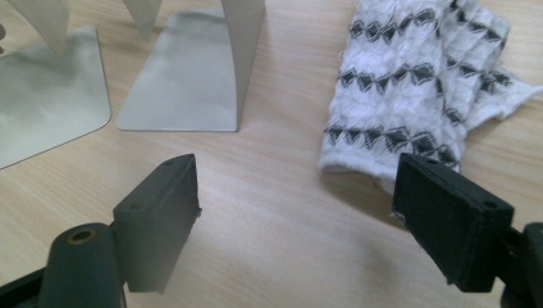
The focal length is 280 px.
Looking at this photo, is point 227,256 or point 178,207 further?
point 227,256

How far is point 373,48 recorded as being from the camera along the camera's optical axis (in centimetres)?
15.8

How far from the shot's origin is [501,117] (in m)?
0.15

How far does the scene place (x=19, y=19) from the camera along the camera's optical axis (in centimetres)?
27.7

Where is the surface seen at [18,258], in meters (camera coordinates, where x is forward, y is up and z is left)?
(0.138, -0.052, 0.126)

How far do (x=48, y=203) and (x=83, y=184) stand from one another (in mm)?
20

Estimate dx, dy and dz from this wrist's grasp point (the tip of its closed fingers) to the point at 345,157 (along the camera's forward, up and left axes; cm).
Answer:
(1.2, 0.5, -2.4)

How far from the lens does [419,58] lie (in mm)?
130

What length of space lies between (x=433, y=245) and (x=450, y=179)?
1.9 cm

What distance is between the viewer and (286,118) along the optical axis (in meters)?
0.17

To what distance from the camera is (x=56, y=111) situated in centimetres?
19.5

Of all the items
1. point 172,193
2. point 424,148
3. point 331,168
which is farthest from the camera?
point 331,168

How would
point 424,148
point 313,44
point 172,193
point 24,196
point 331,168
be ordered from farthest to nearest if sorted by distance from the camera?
point 313,44
point 24,196
point 331,168
point 424,148
point 172,193

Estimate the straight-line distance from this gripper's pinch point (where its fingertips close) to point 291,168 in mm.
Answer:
37

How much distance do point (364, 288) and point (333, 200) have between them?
40 millimetres

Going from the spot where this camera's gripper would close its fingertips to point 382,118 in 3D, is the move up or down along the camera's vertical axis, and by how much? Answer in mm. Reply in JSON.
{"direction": "up", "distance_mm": 23}

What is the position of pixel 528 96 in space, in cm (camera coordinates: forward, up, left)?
(15.0, 3.1, -14.0)

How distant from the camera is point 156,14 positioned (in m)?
0.23

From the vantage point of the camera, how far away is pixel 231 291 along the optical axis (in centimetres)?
11.9

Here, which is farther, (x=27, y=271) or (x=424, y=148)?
(x=27, y=271)

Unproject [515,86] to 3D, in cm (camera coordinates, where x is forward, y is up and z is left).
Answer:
(15.9, 3.8, -14.0)

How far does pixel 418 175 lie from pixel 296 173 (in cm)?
7.2

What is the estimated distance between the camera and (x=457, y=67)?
149 millimetres

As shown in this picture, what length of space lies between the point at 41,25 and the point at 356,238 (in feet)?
0.82

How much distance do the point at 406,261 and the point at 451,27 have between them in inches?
5.29

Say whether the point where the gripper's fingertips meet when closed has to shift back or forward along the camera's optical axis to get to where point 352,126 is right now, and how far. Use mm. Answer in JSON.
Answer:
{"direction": "forward", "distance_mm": 25}

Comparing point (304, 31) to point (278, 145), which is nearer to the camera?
point (278, 145)
